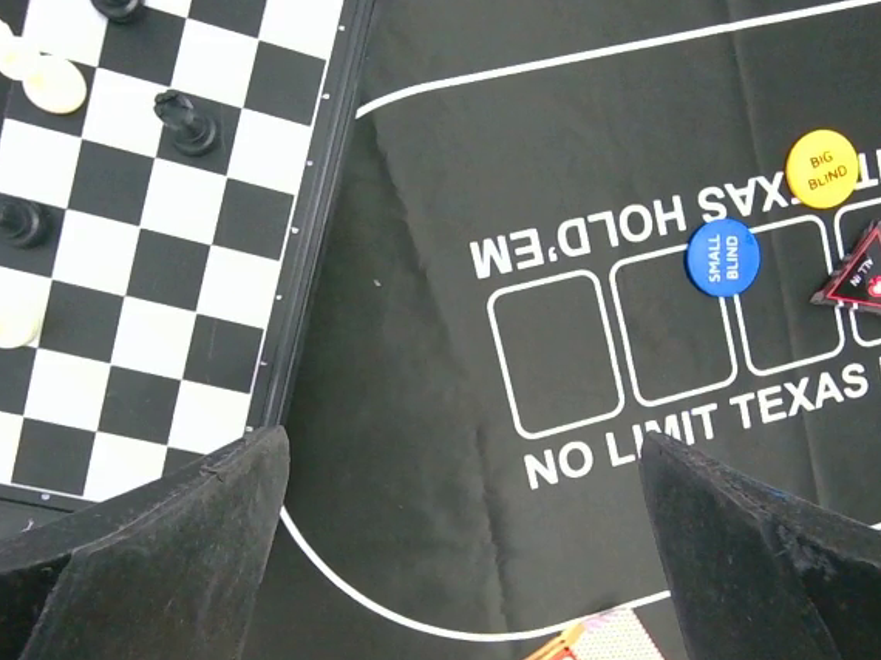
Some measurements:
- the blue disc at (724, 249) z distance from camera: 38 cm
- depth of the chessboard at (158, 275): 31 cm
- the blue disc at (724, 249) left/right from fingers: 16 cm to the right
